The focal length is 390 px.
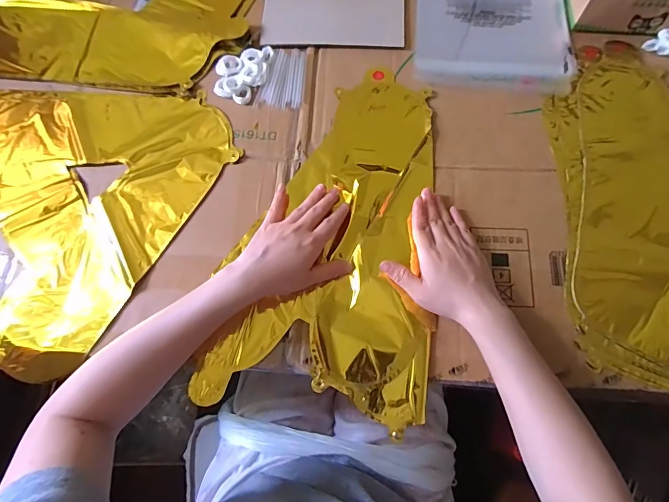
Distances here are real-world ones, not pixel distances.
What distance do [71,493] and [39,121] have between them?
465mm

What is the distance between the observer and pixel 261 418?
571 millimetres

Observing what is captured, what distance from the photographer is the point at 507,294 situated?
17.17 inches

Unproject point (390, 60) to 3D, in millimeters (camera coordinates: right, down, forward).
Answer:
(76, -259, 535)

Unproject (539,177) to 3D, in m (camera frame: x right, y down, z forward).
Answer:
(0.245, -0.088, 0.471)

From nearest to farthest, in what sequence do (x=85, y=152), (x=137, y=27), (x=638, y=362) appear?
(x=638, y=362) → (x=85, y=152) → (x=137, y=27)

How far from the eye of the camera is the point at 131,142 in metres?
0.51

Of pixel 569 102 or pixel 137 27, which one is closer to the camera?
pixel 569 102

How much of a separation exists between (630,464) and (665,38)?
61.1 cm

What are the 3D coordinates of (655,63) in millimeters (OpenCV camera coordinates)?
(422, -248, 520)

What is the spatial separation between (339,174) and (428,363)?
9.50 inches

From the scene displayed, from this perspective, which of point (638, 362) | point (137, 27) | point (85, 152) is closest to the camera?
point (638, 362)

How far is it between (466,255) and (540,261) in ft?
0.31

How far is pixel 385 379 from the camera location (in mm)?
410

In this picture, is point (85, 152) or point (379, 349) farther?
point (85, 152)

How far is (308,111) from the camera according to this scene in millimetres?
513

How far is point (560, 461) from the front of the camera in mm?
344

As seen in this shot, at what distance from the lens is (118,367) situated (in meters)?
0.36

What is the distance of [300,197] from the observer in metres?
0.48

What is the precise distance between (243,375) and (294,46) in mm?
509

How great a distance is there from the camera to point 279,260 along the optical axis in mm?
405

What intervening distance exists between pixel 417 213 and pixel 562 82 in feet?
0.91

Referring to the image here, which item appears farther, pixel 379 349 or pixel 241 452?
pixel 241 452
